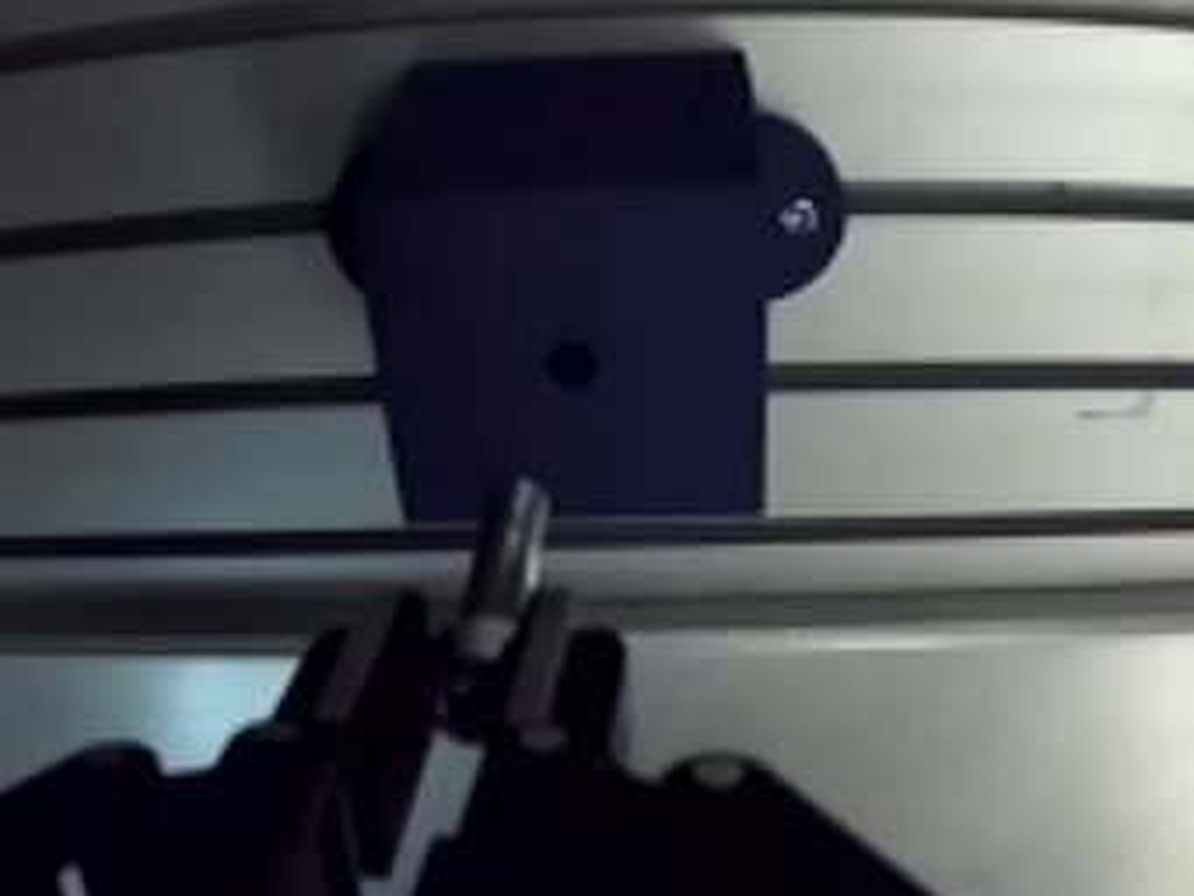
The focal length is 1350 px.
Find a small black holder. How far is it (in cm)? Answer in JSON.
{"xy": [575, 218], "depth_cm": 23.2}
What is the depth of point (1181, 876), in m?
0.463
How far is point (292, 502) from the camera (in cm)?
35.6
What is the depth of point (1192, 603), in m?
0.385
